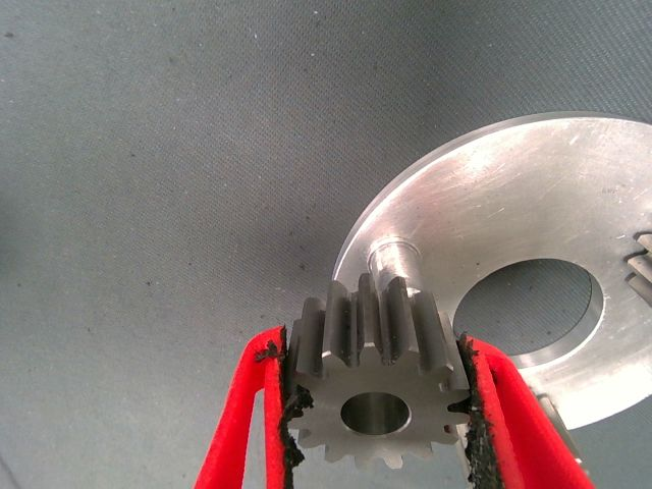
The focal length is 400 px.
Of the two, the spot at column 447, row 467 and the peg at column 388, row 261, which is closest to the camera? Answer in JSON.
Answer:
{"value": "peg at column 388, row 261"}
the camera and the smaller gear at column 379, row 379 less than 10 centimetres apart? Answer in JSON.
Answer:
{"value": true}
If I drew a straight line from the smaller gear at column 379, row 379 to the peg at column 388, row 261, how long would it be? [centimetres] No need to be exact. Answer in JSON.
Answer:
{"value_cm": 5}
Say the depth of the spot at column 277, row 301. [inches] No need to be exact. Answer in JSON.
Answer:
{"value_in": 6}
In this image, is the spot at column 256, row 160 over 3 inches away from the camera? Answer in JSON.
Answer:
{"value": true}
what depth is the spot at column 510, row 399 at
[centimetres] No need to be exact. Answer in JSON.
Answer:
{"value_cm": 8}
